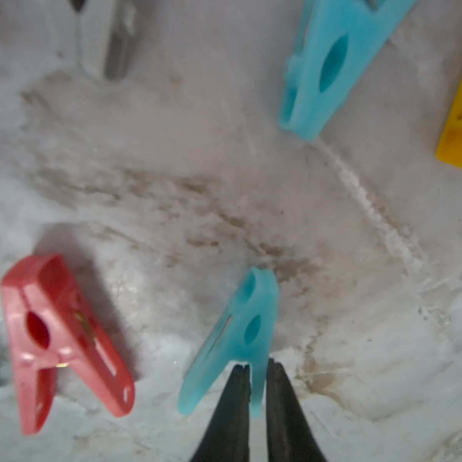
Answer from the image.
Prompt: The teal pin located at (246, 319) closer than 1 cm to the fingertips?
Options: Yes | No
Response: No

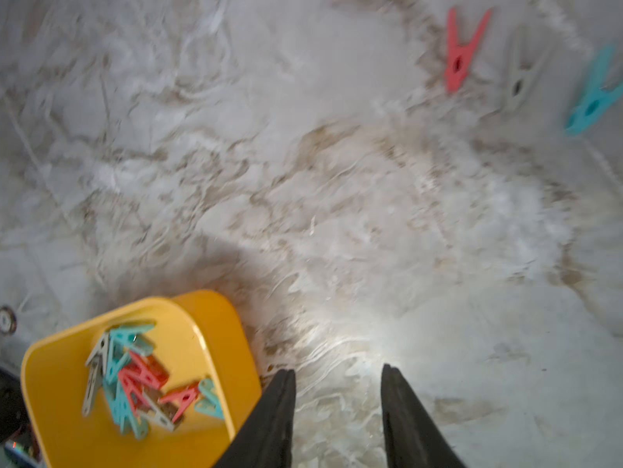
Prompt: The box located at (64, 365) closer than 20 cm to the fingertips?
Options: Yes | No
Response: No

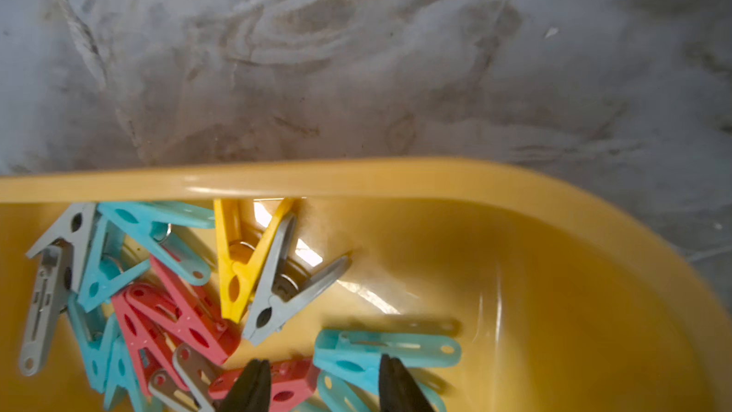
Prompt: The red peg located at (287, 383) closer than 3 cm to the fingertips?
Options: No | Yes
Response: No

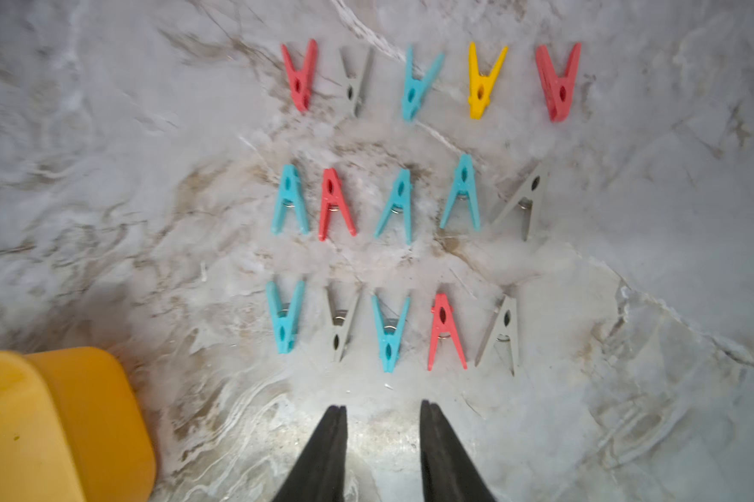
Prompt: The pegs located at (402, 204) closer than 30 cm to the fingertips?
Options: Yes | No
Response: Yes

